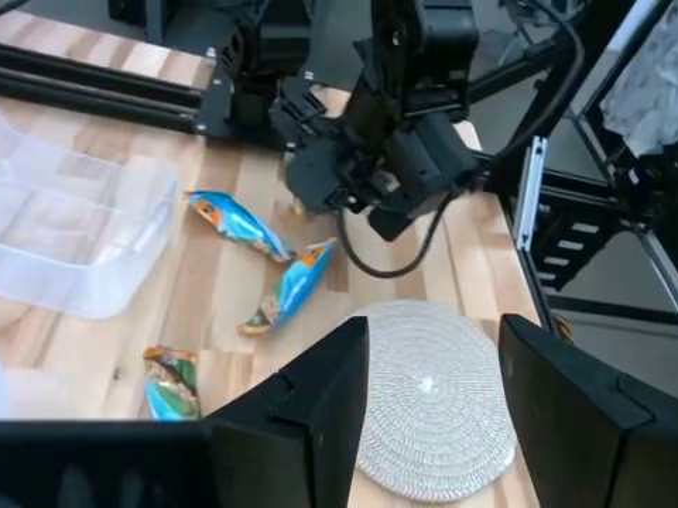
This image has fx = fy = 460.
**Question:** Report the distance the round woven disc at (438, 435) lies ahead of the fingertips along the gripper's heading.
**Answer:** ~22.8 centimeters

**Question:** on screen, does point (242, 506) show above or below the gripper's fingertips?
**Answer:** below

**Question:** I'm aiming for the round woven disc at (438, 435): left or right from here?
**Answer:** right

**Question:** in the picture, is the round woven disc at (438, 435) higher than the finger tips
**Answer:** no

